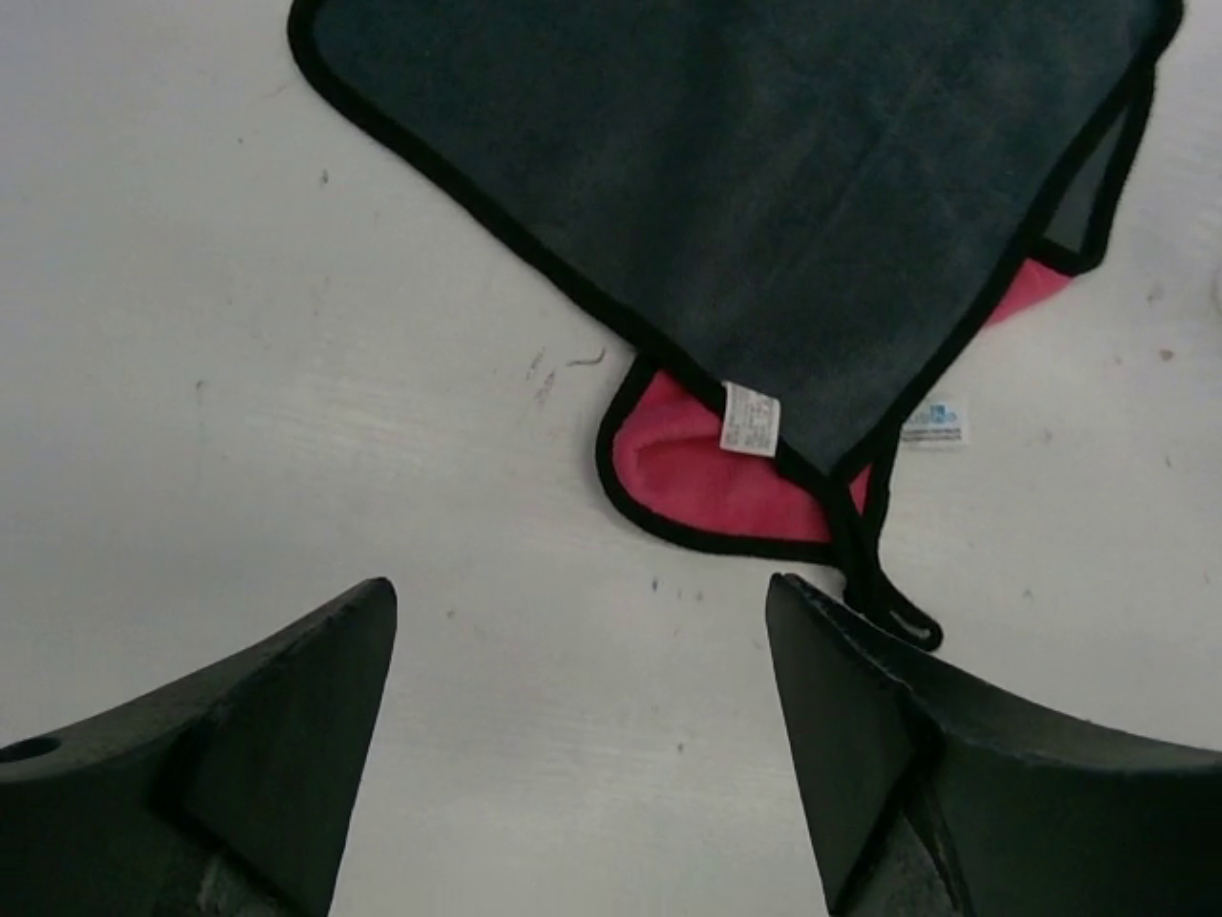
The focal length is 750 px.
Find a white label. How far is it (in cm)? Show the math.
Location: (753, 415)
Edge pixels: (747, 454), (754, 391)
Span in the image = √((754 − 747)² + (454 − 391)²) = 63 px
Real span ≈ 2.4 cm
Distance from the camera = focal length × real span ÷ span in the image = 750 × 2.4 ÷ 63 = 28.6 cm
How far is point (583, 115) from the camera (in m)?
0.292
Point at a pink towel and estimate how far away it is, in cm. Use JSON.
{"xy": [715, 501], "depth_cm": 28.4}
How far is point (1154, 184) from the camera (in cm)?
32.8
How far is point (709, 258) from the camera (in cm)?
28.9
